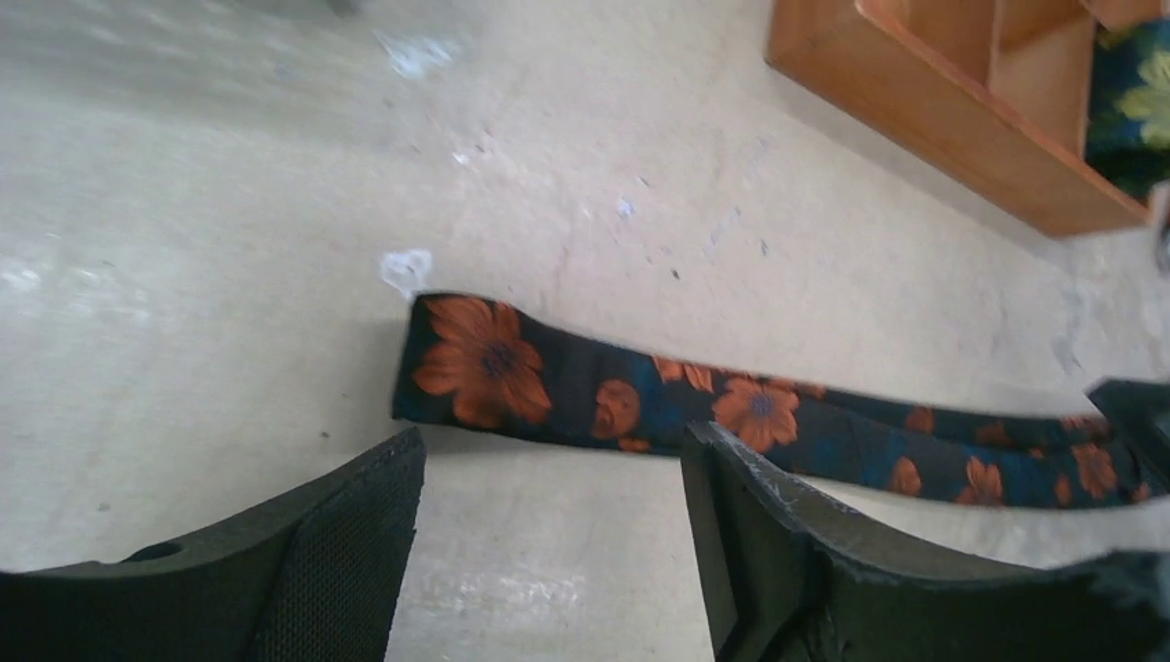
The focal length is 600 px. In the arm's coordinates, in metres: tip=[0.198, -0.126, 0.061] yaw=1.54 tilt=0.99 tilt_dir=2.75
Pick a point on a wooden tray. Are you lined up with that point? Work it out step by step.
Wooden tray: pixel (960, 75)
Going straight down, the gripper lands at: (529, 429)
Error right in the image ≈ 0.185 m
Error up in the image ≈ 0.142 m
Image right, in the arm's axes = (cos(yaw), sin(yaw)) = (cos(1.54), sin(1.54)) = (0.031, 1.000)
Image up, in the arm's axes = (-sin(yaw), cos(yaw)) = (-1.000, 0.031)
Move = error right × image right + error up × image up = 0.185 × (0.031, 1.000) + 0.142 × (-1.000, 0.031) = (-0.136, 0.189) m
New position = tip + move = (0.198, -0.126) + (-0.136, 0.189) = (0.062, 0.063) m
Length of the move = √((-0.136)² + 0.189²) = 0.233 m
Lined up (within 0.02 m)? 0.233 ≥ 0.02, so no
